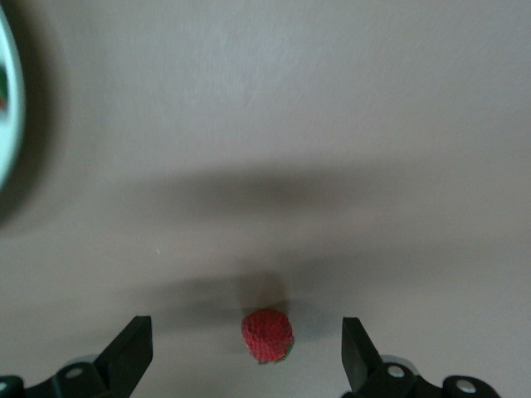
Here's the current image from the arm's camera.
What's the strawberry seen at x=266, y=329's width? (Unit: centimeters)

About 2.9 cm.

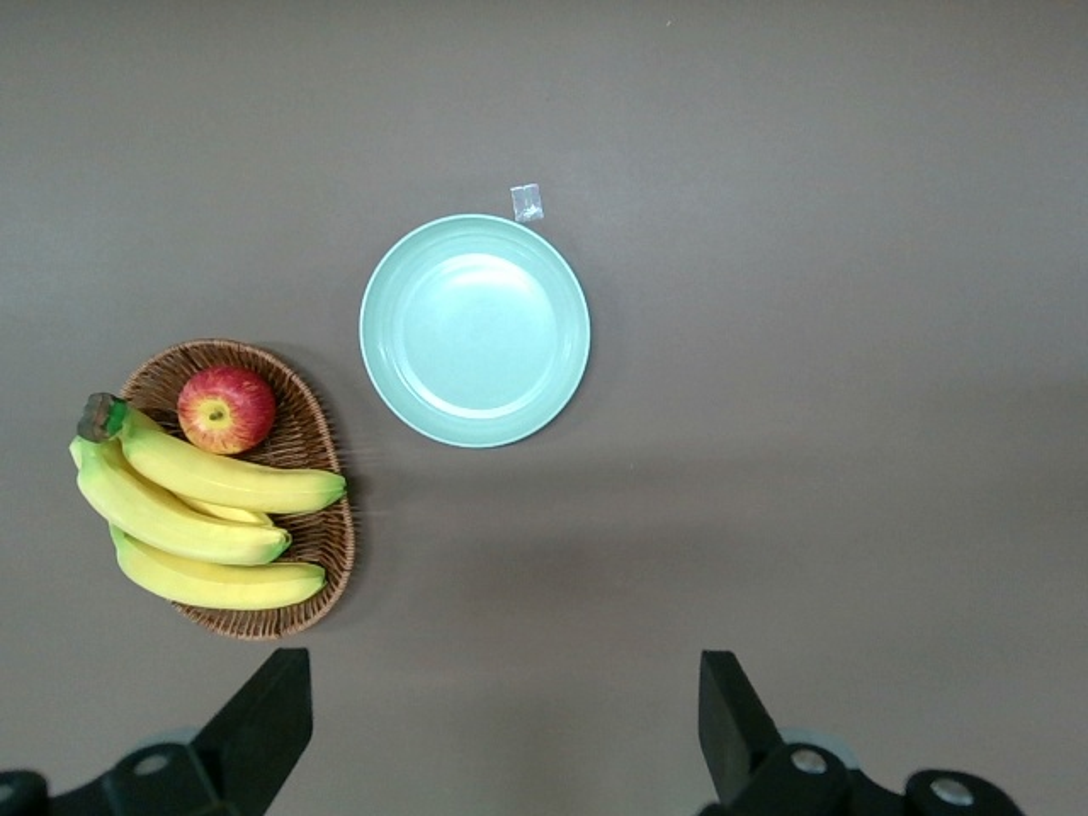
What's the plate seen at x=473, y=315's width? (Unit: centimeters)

About 19.8 cm.

